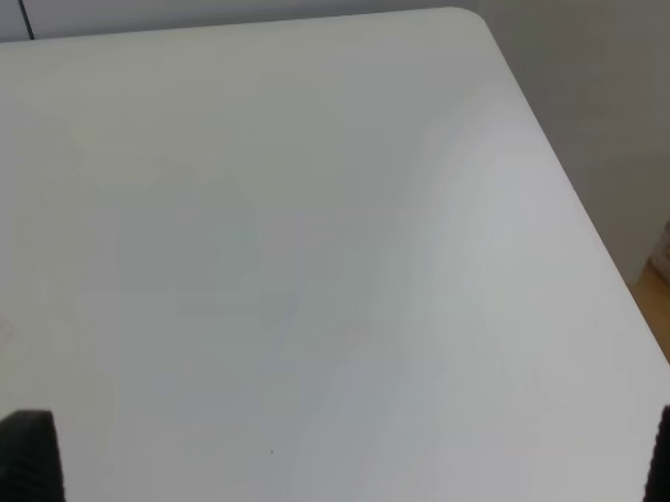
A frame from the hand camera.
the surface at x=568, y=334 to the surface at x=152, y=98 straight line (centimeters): 37.2
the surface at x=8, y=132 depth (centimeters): 60.3
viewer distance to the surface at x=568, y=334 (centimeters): 48.7
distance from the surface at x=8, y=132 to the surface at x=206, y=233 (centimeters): 18.9
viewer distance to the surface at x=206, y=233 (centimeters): 53.8
